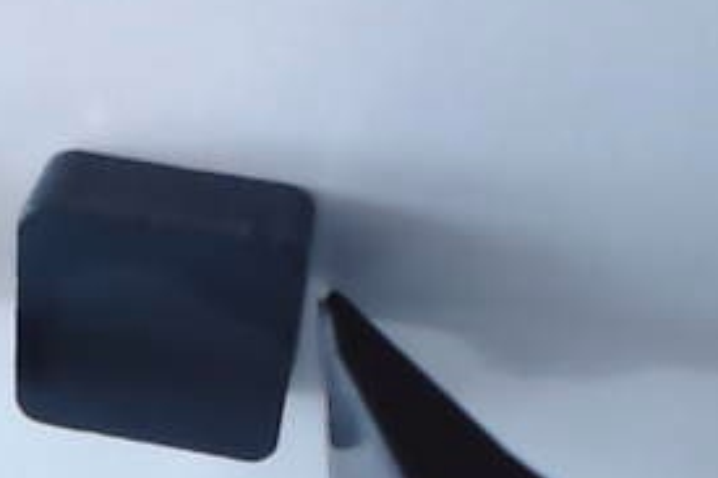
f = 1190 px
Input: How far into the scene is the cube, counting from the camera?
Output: 5.2 inches.
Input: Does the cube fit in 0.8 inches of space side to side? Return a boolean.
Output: False
